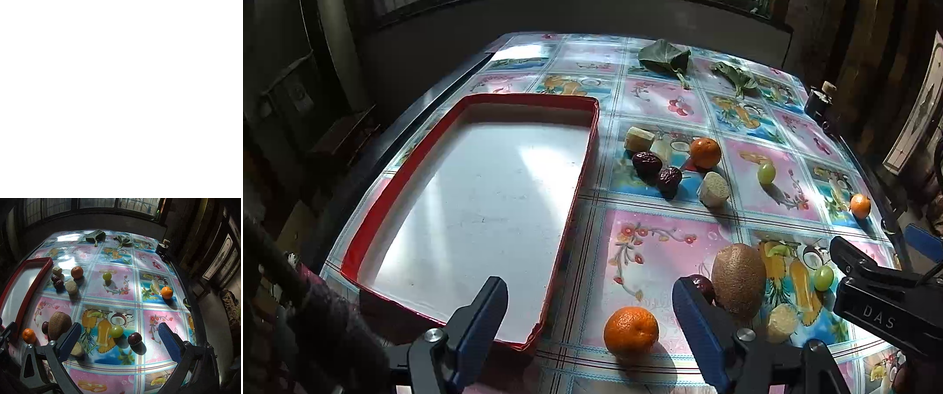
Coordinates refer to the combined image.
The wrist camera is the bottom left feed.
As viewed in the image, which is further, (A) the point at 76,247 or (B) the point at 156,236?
(B) the point at 156,236

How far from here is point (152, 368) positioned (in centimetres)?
13.9

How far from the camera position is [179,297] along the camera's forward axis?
261 millimetres

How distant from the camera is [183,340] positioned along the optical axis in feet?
0.579

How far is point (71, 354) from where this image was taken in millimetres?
136

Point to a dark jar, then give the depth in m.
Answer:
(162,246), 0.373 m

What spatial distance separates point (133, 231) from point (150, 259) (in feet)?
3.370

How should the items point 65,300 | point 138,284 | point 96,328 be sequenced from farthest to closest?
point 138,284 → point 65,300 → point 96,328

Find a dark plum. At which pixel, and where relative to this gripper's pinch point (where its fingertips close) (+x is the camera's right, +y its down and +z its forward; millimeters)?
(134,339), offset (26, 40, 26)

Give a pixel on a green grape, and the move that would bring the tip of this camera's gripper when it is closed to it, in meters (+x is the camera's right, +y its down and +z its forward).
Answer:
(117,331), offset (-0.005, 0.026, 0.035)

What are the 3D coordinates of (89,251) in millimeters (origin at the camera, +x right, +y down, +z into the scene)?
(-123, -188, 334)

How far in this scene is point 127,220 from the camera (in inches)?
35.93

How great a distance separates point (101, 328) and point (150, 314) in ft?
0.393

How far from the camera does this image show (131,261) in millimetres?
328

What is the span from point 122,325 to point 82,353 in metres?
0.102

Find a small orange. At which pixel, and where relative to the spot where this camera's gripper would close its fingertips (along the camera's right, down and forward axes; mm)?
[167,292], offset (128, -49, 99)

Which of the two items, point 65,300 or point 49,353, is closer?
point 49,353

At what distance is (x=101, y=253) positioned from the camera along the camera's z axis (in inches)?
13.17

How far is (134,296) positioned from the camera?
0.238 meters

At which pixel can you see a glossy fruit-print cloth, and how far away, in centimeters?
(113, 282), 25.4 centimeters

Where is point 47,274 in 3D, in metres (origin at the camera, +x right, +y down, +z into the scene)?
(-0.246, -0.077, 0.239)

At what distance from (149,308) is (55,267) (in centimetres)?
29.7
